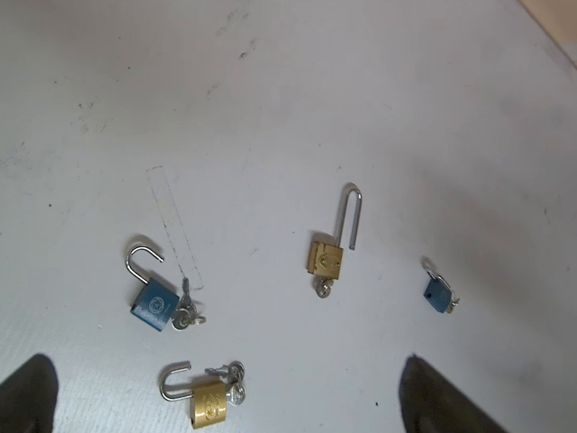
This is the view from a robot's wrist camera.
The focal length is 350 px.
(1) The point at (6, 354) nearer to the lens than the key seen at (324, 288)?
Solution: Yes
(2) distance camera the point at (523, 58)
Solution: 50cm
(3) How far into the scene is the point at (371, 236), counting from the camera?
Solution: 35cm
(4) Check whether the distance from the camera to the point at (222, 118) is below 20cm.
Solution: No
